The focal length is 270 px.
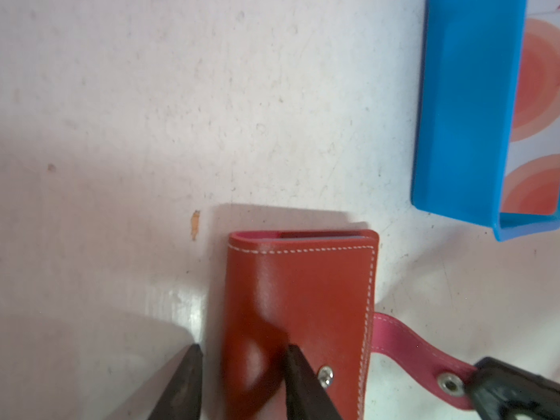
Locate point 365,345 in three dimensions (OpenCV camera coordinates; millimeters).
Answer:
(36, 55, 122)

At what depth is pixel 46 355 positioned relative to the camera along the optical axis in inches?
2.63

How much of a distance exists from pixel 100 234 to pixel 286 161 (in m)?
0.07

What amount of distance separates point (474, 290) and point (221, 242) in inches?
8.31

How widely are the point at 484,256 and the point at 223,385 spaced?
21.9cm

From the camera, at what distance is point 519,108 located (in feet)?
0.47

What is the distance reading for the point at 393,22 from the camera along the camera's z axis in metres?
0.14

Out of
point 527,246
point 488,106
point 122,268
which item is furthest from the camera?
point 527,246

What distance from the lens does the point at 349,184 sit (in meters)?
0.13

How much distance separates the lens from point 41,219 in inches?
2.49

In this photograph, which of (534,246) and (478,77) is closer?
(478,77)

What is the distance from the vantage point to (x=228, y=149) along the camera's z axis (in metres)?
0.09

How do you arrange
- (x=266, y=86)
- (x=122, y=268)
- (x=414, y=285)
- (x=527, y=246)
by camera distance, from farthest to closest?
1. (x=527, y=246)
2. (x=414, y=285)
3. (x=266, y=86)
4. (x=122, y=268)

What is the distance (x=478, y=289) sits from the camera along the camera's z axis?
8.88 inches

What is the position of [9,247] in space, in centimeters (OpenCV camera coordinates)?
(-6.9, 0.9, 6.0)

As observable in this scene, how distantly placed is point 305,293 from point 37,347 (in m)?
0.08

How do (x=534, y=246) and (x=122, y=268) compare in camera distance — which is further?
(x=534, y=246)

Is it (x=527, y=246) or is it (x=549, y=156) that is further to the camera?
(x=527, y=246)

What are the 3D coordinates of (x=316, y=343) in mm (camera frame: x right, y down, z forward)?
(13, 47, 105)

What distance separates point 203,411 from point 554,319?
422 millimetres

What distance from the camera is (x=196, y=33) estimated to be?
8.2cm

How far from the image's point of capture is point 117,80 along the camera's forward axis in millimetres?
70
